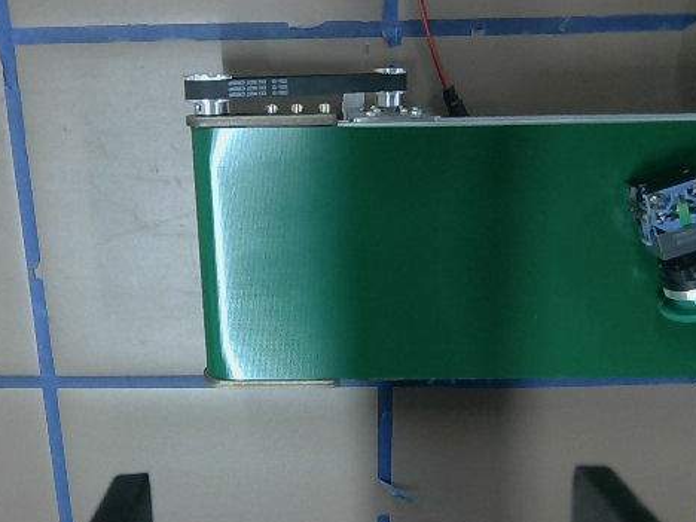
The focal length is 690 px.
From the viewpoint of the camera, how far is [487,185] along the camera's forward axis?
37.9cm

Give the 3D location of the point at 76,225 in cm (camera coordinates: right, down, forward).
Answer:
(-18.1, -2.4, 45.1)

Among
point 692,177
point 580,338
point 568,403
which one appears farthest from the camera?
point 568,403

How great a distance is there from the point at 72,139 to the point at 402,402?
0.288 m

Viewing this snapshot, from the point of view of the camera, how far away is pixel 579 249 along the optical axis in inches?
15.44

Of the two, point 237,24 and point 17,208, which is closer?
point 237,24

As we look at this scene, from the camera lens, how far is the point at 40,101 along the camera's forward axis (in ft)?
1.394

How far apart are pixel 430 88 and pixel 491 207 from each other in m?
0.096

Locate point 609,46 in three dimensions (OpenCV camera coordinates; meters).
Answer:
(0.159, -0.131, 0.427)

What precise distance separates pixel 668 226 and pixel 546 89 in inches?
4.55

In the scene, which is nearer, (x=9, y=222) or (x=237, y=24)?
(x=237, y=24)

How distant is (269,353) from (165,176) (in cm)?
13.7

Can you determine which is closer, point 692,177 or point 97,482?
point 692,177

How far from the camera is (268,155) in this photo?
37.0 centimetres

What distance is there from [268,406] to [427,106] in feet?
0.776

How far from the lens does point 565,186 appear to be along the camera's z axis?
38.1 centimetres

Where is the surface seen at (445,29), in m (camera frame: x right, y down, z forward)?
(0.059, -0.141, 0.420)

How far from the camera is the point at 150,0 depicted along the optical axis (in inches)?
16.10

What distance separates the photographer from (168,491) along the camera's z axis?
0.515 metres

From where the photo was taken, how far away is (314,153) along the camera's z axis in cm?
37.0

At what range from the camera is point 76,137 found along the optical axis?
1.420 ft

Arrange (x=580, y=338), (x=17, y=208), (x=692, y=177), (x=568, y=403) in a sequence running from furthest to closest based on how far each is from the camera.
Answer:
(x=568, y=403)
(x=17, y=208)
(x=580, y=338)
(x=692, y=177)

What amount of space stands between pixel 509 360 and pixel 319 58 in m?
0.215
